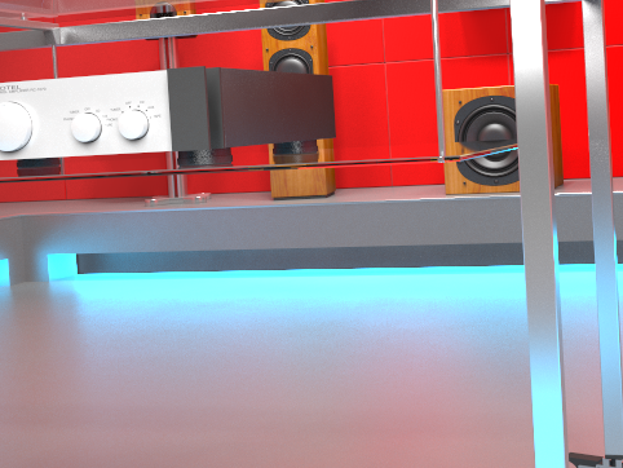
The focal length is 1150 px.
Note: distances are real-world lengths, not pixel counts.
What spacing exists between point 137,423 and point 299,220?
74.3 inches

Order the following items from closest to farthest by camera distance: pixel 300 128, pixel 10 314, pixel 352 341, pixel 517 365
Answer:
pixel 300 128 < pixel 517 365 < pixel 352 341 < pixel 10 314

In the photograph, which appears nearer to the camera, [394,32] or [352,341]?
[352,341]

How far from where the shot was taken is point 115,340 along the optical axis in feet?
9.67

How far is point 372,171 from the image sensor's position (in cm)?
463

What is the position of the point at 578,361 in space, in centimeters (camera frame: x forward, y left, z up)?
(234, -55, -26)

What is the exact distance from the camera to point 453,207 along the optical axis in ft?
12.2

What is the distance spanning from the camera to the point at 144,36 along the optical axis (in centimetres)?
161

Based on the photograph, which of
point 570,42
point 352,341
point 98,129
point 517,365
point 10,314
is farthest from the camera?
point 570,42

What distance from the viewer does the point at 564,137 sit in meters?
4.36

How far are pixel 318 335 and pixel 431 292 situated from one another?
26.1 inches

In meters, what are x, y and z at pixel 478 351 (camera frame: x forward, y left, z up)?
(2.52, -0.37, -0.26)

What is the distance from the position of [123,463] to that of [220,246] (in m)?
2.21

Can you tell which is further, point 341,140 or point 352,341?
point 341,140

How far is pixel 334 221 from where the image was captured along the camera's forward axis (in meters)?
3.88

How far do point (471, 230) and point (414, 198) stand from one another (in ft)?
0.79

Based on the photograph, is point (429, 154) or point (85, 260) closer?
point (429, 154)

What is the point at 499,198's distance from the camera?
12.1 ft

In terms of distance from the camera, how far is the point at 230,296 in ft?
11.8

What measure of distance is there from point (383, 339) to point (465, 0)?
1.39m

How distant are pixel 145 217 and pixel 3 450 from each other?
2187mm

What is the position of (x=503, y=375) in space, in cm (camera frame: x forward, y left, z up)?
(226, -38, -28)

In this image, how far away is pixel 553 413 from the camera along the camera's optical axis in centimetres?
94
